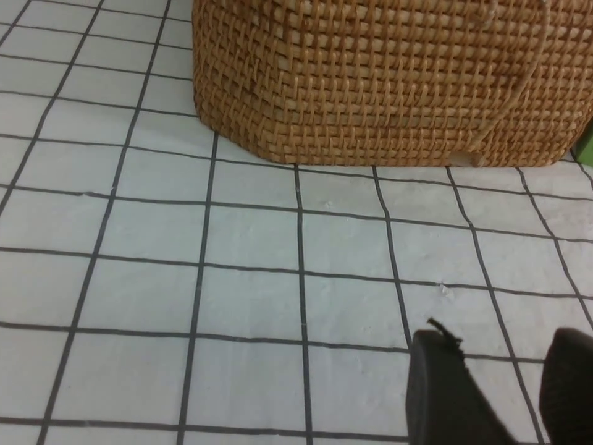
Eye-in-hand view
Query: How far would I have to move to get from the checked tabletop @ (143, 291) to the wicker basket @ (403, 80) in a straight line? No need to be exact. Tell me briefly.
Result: Around 18 cm.
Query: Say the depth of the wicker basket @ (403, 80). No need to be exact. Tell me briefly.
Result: Approximately 31 cm.
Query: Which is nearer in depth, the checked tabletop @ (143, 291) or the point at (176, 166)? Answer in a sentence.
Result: That's the checked tabletop @ (143, 291).
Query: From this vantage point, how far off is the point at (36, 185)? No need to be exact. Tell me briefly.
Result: 29 cm from the camera.
